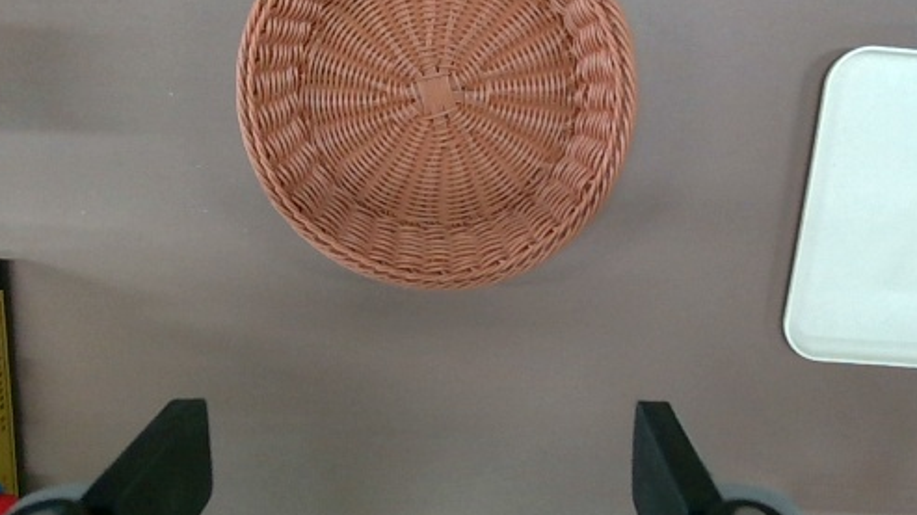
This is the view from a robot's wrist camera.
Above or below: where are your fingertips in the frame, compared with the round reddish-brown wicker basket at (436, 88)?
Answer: Below.
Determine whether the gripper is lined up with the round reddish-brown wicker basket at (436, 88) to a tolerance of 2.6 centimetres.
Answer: No.
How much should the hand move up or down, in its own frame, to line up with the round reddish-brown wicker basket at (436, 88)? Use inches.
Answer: Up by 2 inches.
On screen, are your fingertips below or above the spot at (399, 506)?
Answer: Above.
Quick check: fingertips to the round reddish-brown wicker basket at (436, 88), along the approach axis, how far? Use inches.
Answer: 17 inches.
